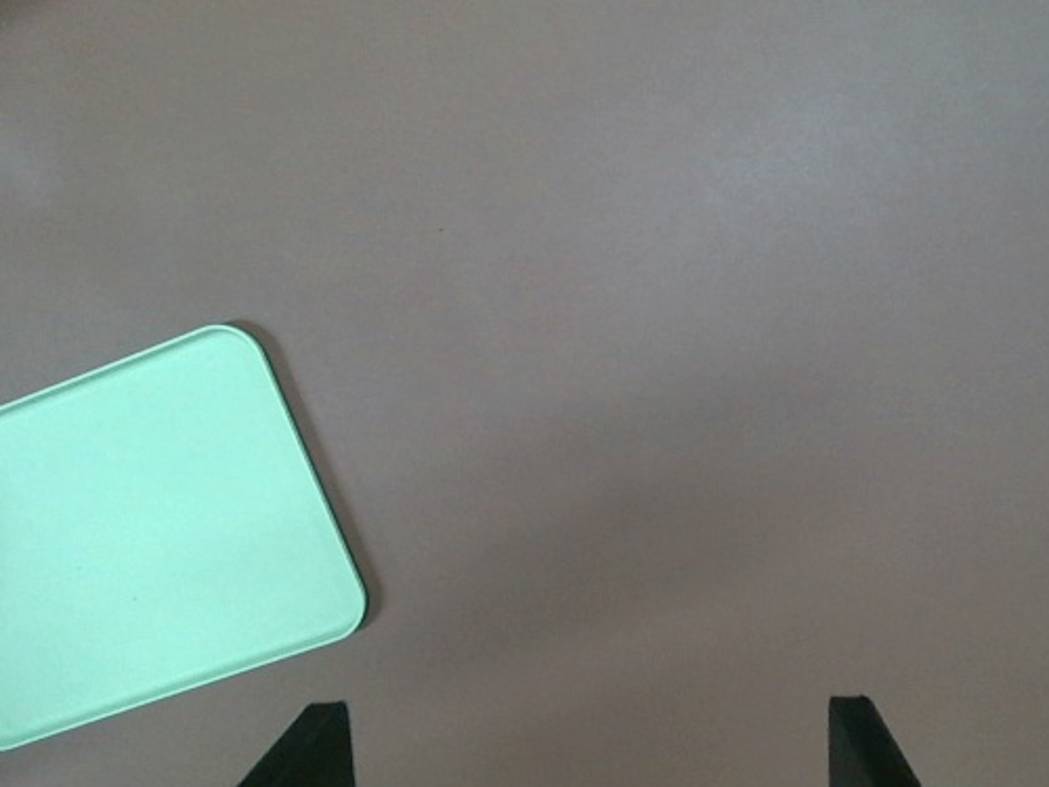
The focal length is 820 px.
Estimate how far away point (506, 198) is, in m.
0.592
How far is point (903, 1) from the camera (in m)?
0.552
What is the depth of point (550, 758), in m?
0.664
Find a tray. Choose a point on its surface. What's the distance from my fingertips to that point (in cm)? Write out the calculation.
Where the fingertips would meet: at (591, 710), depth ~ 16.4 cm
Tray: at (158, 548), depth ~ 65.2 cm
Forward = object depth - fingertip depth = 65.2 - 16.4 = 48.8 cm
Right of the fingertips ~ -38.3 cm
Down from the fingertips ~ 4.9 cm
Distance = sqrt(forward**2 + right**2 + down**2) = sqrt(48.8**2 + (-38.3)**2 + 4.9**2) = 62.2 cm
